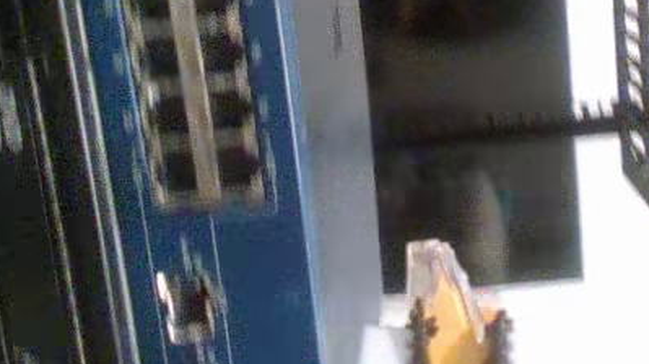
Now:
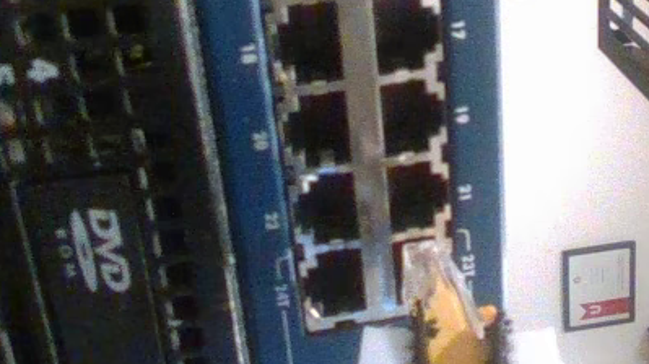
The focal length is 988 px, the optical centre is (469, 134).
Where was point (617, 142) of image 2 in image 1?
out of view
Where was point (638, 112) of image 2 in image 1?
out of view
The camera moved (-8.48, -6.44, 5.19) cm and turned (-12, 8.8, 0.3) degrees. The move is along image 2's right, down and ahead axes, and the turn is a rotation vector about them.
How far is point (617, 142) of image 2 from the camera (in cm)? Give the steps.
Same point in image 1: out of view, so can't triangulate
Depth: about 397.7 cm
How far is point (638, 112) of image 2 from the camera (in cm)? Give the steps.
Same point in image 1: out of view, so can't triangulate
Depth: about 393.1 cm
